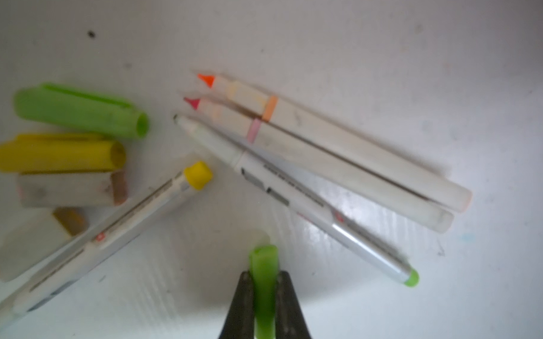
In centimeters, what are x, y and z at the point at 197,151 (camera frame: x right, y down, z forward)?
(-3.2, -0.7, 8.5)

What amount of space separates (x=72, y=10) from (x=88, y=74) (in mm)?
21

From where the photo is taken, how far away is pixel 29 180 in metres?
0.074

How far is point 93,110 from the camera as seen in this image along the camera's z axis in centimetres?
7.1

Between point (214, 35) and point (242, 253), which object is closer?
point (214, 35)

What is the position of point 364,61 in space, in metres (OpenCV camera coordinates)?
(0.038, -0.041, 0.082)

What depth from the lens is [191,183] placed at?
0.079 meters

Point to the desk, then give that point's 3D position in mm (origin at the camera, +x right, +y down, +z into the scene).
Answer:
(305, 248), at (16, 37, 99)

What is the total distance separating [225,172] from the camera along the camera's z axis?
88mm

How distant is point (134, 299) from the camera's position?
0.313 ft

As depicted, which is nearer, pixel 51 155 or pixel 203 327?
pixel 51 155

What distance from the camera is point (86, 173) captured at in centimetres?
7.6

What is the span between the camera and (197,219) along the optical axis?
0.092 metres

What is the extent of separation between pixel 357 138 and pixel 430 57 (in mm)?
45

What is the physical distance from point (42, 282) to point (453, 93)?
0.633ft

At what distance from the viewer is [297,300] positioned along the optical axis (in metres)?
0.073

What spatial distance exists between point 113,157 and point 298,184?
0.251ft
